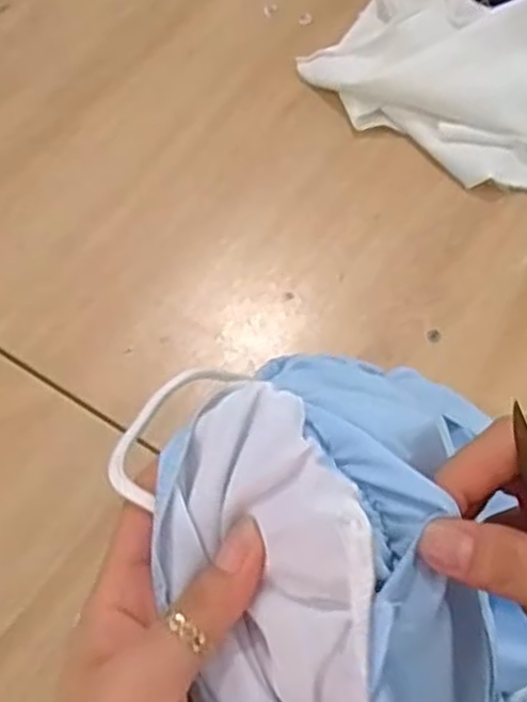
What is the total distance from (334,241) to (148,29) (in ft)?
0.714

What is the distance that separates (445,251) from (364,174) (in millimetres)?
77

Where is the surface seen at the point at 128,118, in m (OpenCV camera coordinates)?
(-0.087, -0.154, 0.561)

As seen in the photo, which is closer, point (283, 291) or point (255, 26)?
point (283, 291)

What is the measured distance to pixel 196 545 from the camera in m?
0.254

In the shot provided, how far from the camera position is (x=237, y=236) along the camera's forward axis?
520 mm

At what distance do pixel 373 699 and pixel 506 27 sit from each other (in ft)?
1.504

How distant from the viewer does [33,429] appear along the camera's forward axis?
1.555 ft

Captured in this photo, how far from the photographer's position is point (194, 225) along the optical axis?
526 mm

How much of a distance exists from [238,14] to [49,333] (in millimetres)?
281

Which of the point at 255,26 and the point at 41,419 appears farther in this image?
the point at 255,26

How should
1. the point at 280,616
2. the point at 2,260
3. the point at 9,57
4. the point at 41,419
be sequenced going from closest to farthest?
the point at 280,616
the point at 41,419
the point at 2,260
the point at 9,57

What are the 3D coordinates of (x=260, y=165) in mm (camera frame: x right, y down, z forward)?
(0, -122, 543)

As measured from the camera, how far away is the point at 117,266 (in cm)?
51.8

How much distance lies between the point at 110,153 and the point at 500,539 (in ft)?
1.344

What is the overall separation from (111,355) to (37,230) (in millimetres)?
103

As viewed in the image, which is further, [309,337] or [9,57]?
[9,57]

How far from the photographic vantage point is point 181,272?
1.678 ft

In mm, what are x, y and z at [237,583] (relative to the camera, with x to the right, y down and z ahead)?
(-7, 69, 242)

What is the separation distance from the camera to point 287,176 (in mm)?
537

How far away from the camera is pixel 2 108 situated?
57.2 centimetres

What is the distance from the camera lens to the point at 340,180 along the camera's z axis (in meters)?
0.532

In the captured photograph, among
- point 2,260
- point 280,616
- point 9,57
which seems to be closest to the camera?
point 280,616
